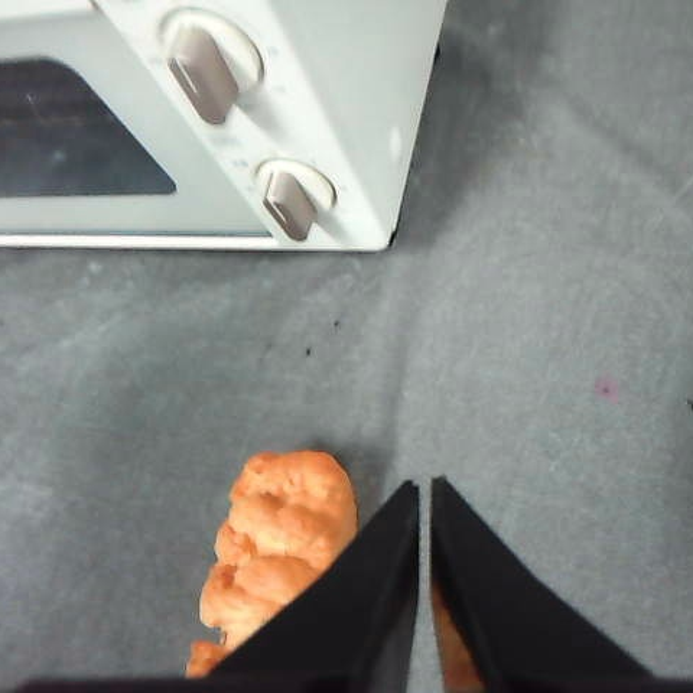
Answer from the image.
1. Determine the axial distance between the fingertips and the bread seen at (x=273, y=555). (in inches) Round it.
4 inches.
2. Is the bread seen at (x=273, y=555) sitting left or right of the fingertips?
Left.
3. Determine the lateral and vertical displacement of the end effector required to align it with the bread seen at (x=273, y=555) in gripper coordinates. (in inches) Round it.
Left by 2 inches, down by 4 inches.
